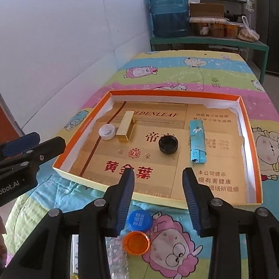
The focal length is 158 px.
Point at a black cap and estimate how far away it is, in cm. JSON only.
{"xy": [168, 145], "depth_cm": 24.4}
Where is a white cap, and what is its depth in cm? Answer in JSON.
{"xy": [107, 131], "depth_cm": 27.6}
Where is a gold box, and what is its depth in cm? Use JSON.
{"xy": [126, 129], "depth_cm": 26.5}
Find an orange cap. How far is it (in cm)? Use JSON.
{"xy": [136, 243], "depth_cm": 15.0}
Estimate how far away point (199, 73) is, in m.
0.458
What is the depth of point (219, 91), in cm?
37.3
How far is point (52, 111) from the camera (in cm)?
30.3
